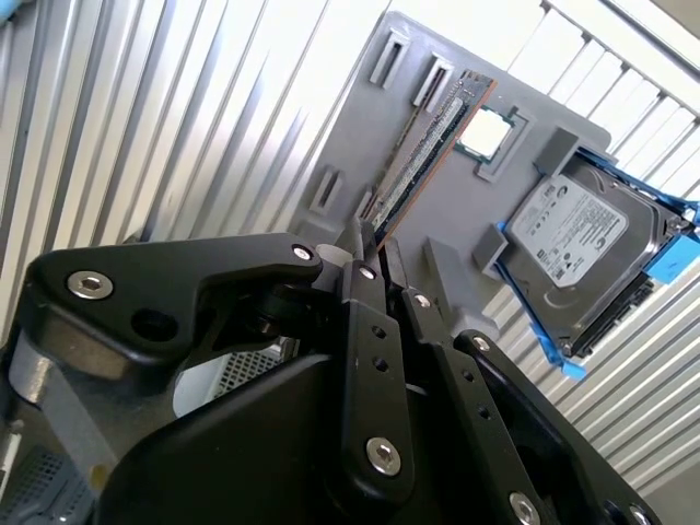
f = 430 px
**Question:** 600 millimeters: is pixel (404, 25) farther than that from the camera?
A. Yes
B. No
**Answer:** B

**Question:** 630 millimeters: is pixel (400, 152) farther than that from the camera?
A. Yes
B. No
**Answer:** B

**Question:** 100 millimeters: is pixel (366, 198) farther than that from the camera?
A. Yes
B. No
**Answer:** A

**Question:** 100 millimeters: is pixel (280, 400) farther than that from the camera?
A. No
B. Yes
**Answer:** A

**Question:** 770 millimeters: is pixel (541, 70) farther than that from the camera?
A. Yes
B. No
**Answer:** B

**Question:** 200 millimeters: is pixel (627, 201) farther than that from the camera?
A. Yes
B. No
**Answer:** A

